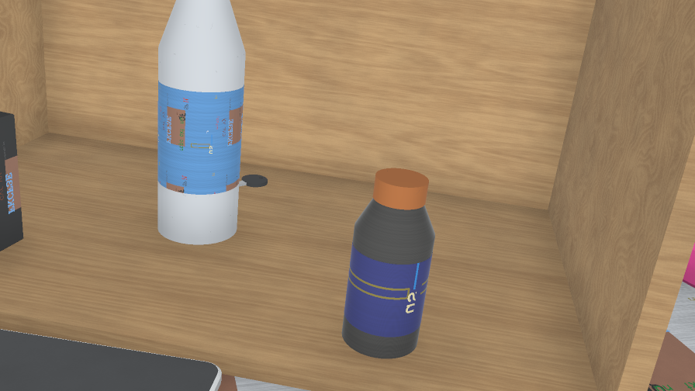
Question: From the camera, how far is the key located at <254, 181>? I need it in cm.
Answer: 63.8 centimeters

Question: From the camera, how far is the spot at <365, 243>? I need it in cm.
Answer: 38.9 centimeters

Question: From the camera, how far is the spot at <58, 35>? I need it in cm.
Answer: 67.4 centimeters

